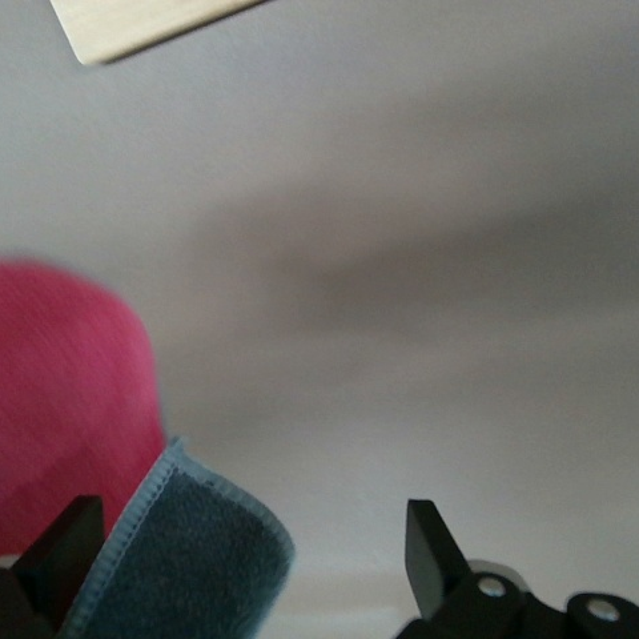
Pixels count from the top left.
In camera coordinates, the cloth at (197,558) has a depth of 6 inches.
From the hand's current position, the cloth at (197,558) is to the left.
